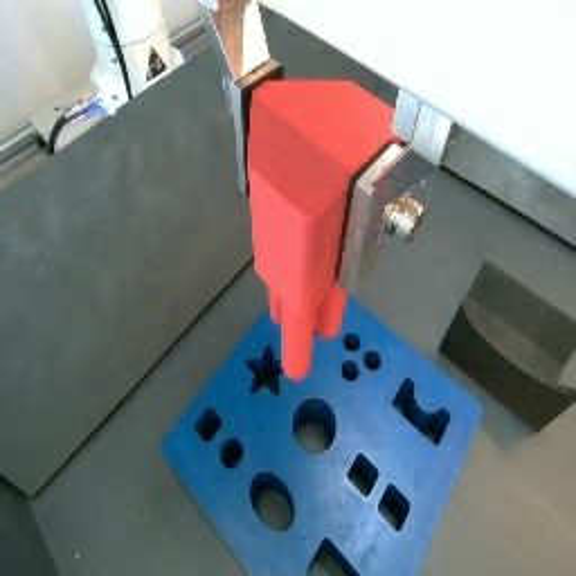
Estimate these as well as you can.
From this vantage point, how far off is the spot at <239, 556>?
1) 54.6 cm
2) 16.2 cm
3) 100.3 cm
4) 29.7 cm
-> 4
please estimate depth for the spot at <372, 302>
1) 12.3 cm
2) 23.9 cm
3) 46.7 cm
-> 3
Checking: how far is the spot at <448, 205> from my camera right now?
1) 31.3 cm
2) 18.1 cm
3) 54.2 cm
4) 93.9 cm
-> 3
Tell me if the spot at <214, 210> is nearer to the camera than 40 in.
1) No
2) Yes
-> 2
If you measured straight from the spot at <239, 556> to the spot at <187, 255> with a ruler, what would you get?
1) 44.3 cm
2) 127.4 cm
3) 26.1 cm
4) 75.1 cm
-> 3
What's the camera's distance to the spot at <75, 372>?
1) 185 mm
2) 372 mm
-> 2
